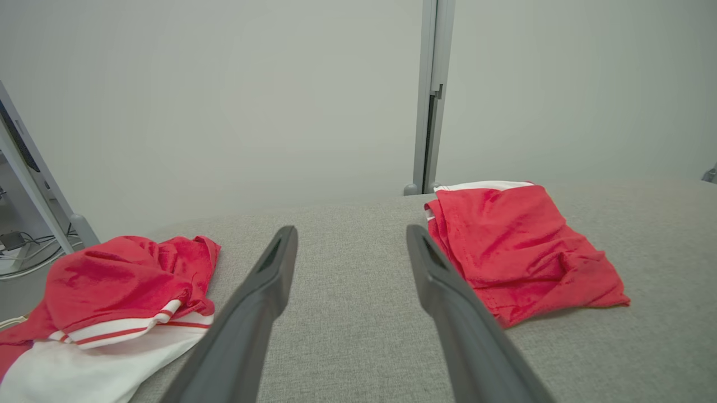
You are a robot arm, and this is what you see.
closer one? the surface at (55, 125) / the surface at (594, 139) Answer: surface at (55, 125)
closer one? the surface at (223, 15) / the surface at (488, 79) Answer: surface at (223, 15)
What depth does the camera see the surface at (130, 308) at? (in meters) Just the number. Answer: 0.215
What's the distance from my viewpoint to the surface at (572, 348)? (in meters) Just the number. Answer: 0.209
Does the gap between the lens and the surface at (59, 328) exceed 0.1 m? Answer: yes
